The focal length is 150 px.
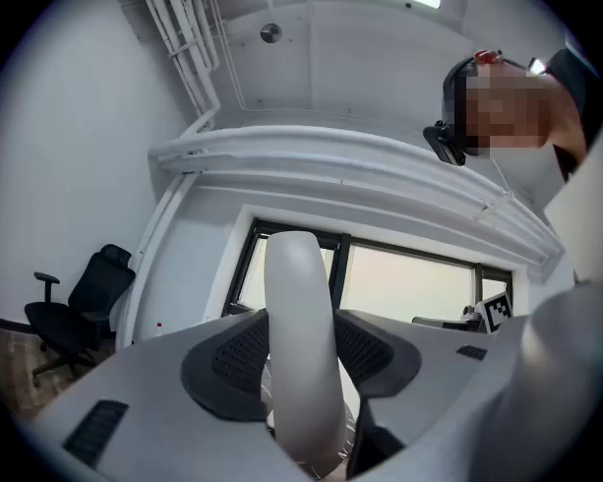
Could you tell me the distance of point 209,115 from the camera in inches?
44.66

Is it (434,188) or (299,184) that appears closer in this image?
(434,188)

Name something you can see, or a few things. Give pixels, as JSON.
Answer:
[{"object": "black office chair", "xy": [83, 302]}, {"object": "white telephone handset", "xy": [301, 280]}]

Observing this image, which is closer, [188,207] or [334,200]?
[334,200]

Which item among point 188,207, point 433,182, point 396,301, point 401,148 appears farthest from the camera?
point 188,207

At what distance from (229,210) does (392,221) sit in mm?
1396

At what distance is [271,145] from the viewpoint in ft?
2.737

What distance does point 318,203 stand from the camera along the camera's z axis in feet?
3.908

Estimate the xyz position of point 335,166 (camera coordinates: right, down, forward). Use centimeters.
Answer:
(22.7, -49.1, 90.3)

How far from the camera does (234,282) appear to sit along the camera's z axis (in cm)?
129.4

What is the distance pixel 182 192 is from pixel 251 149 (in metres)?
0.873

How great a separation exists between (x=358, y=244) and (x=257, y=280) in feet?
3.363

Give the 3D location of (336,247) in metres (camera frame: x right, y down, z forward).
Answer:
(0.322, 0.059, 1.329)

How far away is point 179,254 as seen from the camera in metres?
1.149

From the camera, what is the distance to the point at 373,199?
1.147 m

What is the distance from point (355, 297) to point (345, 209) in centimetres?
77.1

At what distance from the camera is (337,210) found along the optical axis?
1.150 meters

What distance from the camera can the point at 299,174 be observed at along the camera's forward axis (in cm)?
111.3
